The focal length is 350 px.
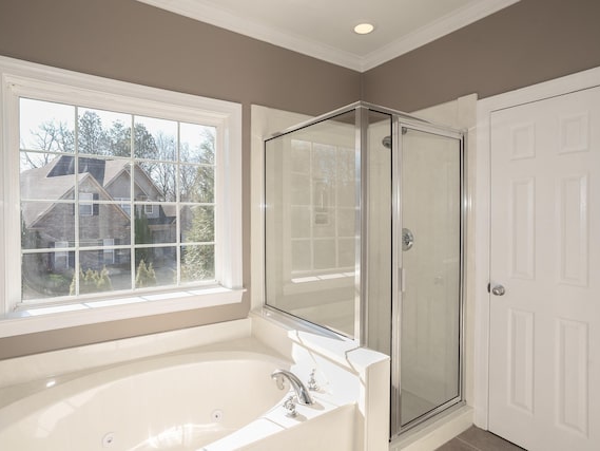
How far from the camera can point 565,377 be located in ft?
6.04

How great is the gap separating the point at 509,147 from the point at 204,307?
2.08 metres

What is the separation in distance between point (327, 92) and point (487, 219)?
152cm

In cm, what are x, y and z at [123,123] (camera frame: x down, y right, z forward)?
(-60, -103, 206)

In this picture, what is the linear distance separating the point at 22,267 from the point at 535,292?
108 inches

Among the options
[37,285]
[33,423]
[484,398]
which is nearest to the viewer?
[33,423]

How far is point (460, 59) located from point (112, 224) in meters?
2.39

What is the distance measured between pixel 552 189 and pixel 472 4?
1.22 meters

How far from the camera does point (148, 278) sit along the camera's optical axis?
7.04ft

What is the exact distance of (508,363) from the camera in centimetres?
206

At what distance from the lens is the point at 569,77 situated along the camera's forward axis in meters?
1.79

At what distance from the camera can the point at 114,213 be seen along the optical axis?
2028 millimetres

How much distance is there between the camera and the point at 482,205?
2164 millimetres

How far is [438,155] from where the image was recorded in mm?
2120

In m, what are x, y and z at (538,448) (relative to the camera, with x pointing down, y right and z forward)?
(1.22, 1.31, 1.93)

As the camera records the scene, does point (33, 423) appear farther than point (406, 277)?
No

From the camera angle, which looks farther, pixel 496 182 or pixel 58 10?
pixel 496 182

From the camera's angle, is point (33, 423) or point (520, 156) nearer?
point (33, 423)

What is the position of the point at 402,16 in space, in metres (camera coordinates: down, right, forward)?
(-1.35, 0.66, 2.28)

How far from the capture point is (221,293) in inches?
89.4

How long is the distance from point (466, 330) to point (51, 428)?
2.28 m

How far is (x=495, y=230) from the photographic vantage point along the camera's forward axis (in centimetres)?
211

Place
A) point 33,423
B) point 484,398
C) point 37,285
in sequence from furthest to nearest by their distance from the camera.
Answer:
point 484,398 > point 37,285 > point 33,423
